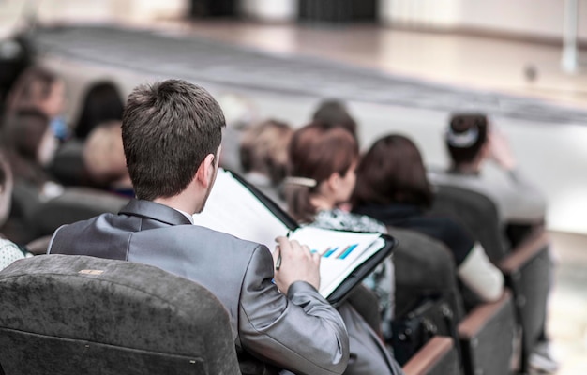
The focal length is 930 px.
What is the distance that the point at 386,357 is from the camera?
2.01 m

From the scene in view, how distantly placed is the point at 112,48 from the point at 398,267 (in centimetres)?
606

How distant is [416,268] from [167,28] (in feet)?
26.3

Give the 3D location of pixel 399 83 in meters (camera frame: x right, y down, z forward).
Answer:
(0.75, -0.73, 6.56)

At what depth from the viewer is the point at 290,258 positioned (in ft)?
5.78

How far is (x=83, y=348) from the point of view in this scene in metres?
1.51

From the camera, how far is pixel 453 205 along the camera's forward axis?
10.9 feet

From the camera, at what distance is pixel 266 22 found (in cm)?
1108

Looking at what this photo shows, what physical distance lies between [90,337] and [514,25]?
7821mm

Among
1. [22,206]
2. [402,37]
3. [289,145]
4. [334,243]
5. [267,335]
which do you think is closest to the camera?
[267,335]

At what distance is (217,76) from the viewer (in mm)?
7062

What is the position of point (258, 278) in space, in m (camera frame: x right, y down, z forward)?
(-0.06, 0.15, 1.57)

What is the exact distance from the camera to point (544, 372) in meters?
3.67

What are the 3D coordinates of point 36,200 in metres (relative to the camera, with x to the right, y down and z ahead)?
(-1.04, 0.05, 3.76)

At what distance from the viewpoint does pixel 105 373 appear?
4.99 feet

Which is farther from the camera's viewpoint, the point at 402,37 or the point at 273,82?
the point at 402,37

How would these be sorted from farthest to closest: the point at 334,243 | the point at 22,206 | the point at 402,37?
1. the point at 402,37
2. the point at 22,206
3. the point at 334,243

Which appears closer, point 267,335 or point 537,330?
point 267,335

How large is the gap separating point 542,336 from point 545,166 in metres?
1.51

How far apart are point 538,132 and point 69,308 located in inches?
161

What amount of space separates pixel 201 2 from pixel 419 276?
939 cm

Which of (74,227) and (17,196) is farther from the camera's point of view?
(17,196)

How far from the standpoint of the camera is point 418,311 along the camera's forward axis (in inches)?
105
